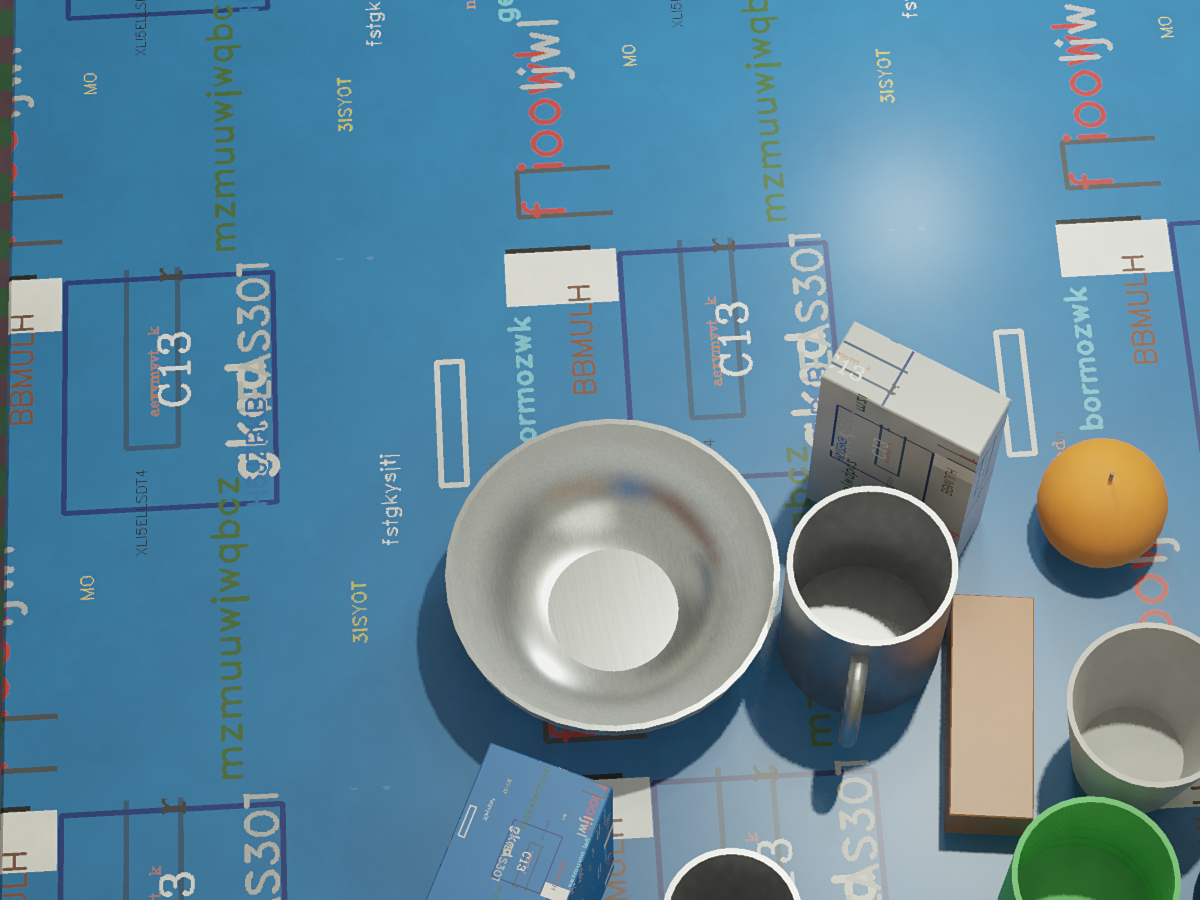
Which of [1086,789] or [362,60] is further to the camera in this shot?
[362,60]

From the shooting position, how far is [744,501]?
6.068ft

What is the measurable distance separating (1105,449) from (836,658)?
0.203m

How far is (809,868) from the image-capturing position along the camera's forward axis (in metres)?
1.819

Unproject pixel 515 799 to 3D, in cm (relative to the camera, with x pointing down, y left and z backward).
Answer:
(17.7, 4.3, -168.1)

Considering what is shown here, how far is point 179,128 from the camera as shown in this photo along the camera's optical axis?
200.3 cm

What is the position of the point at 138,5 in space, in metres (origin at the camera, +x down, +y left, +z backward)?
(-0.272, 0.283, -2.037)

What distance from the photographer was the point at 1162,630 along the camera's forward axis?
1.775 meters

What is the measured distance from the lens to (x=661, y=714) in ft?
5.990

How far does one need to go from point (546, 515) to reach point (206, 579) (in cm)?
19.6

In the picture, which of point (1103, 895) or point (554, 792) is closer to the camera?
point (554, 792)

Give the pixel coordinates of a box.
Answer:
(906, 430)

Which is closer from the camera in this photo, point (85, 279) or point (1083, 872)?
point (1083, 872)

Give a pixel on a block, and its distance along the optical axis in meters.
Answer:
(989, 715), 1.817 meters

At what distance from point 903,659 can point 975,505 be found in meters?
0.109

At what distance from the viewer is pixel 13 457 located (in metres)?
1.919

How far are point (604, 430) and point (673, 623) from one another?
0.379 ft

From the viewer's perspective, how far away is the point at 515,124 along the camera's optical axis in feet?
6.570

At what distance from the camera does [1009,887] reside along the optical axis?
1739 mm
